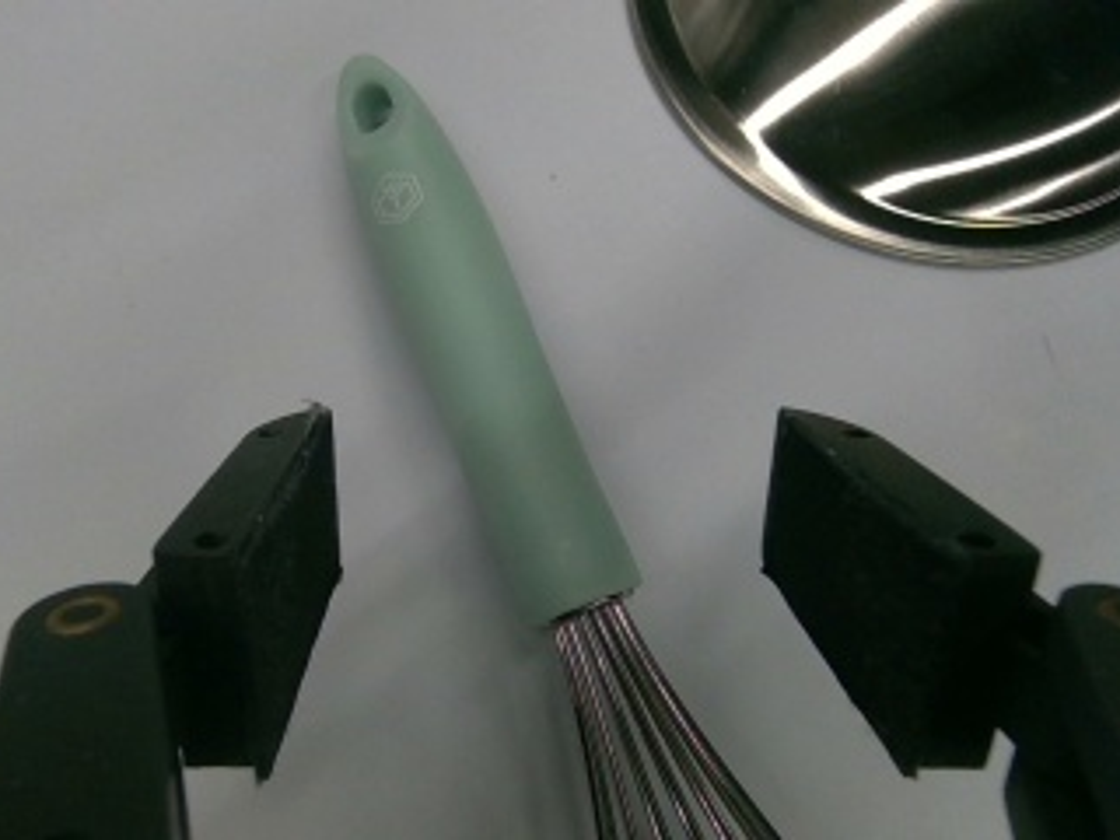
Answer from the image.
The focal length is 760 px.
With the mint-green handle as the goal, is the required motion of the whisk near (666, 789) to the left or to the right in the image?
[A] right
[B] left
B
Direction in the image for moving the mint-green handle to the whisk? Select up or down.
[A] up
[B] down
B
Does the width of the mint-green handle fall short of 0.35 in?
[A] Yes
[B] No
B
